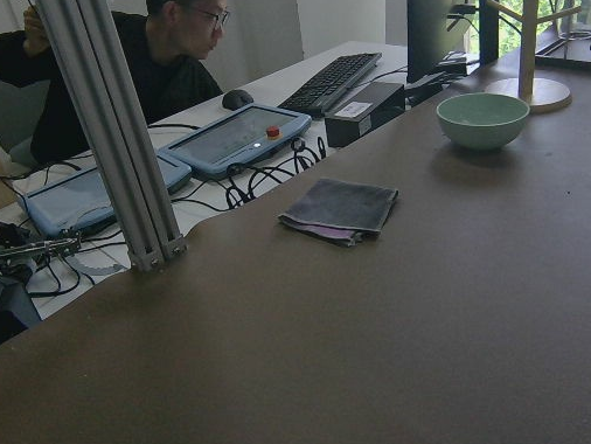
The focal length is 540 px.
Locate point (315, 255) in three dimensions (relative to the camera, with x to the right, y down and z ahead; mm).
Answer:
(25, 40, 657)

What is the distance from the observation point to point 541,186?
72.2cm

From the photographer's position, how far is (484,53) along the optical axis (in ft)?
3.91

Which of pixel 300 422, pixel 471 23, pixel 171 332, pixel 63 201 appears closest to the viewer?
pixel 300 422

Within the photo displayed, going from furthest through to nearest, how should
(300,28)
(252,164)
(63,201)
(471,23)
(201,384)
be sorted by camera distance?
(300,28) > (471,23) > (252,164) > (63,201) > (201,384)

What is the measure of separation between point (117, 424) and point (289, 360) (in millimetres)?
164

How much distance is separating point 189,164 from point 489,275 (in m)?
0.69

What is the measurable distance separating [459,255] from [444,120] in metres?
0.27

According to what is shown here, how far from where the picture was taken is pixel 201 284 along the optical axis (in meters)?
0.64

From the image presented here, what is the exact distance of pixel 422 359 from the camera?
0.50 metres

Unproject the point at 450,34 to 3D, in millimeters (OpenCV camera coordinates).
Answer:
(331, -401, 1156)

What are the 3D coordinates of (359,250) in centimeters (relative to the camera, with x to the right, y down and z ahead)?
(7.6, 3.4, 65.5)

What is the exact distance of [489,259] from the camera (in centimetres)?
60.9

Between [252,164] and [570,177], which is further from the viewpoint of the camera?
[252,164]

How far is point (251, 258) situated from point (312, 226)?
92 mm

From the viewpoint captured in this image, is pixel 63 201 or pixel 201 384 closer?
pixel 201 384

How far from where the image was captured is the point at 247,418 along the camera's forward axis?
473 mm

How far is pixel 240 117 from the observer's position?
1.27 m

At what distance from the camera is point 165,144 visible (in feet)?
4.10

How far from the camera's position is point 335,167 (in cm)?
84.1

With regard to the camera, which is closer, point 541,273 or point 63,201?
point 541,273

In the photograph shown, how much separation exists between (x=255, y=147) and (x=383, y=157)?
349 millimetres

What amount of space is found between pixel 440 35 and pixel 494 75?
0.14 m
